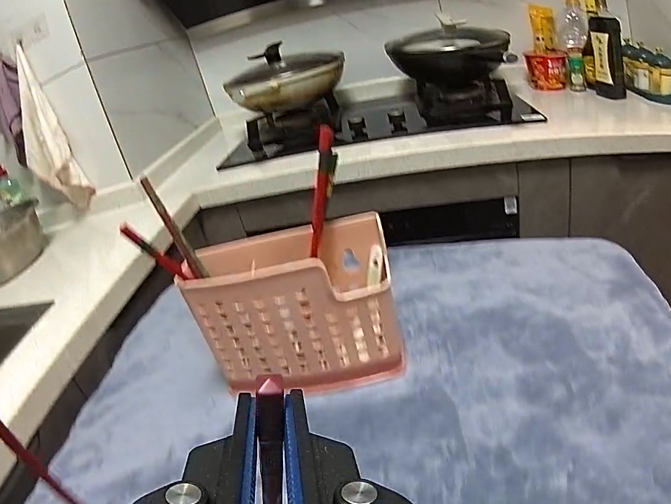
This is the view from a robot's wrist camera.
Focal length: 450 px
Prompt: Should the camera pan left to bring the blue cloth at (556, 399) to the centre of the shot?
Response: no

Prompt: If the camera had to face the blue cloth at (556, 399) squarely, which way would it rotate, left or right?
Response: right

